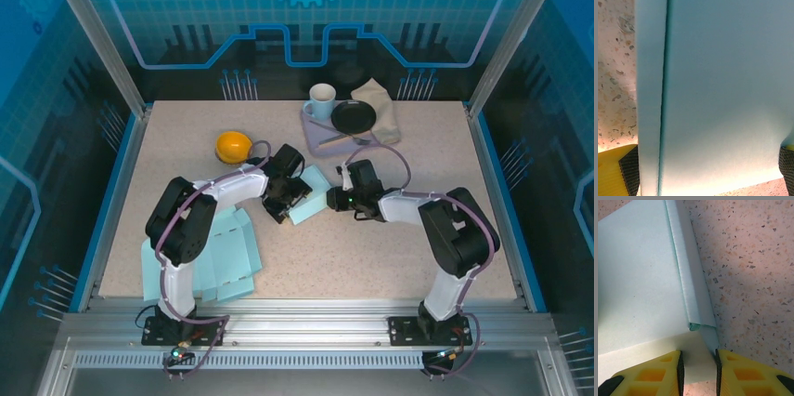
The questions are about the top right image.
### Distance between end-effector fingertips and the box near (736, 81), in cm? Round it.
5 centimeters

